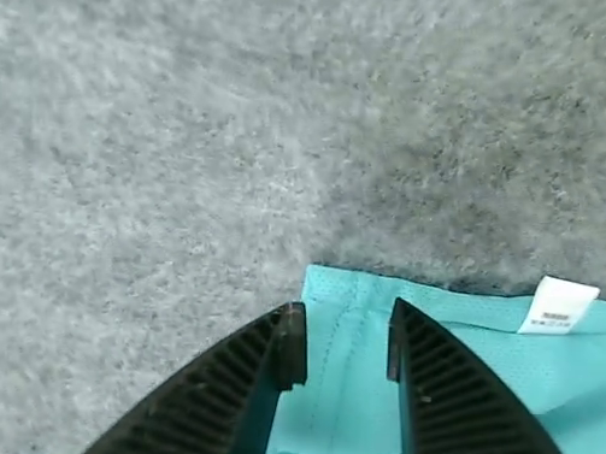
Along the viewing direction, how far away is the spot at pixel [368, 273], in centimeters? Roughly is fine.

roughly 15 centimeters

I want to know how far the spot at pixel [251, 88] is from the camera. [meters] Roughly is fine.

roughly 0.13 meters

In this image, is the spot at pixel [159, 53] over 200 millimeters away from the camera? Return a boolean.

false

